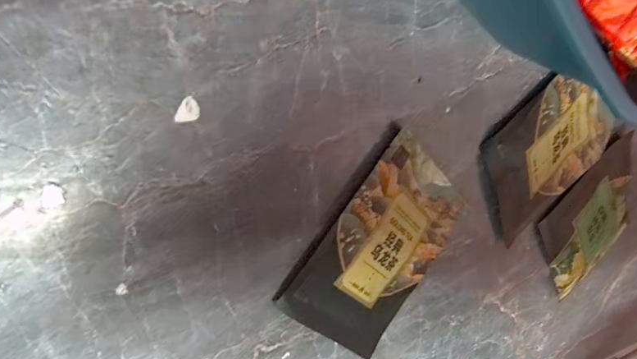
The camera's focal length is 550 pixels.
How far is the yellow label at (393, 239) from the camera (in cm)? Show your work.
Real size ~ 4.9 cm
Edges: (354, 298), (416, 206)
Size in the image = sqrt((416 - 354)**2 + (298 - 206)**2) = 111 px
Depth = focal length * real size / size in the image = 550 * 4.9 / 111 = 24.3 cm
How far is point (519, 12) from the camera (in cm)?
17.5
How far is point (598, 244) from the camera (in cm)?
36.2
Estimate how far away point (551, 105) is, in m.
0.28
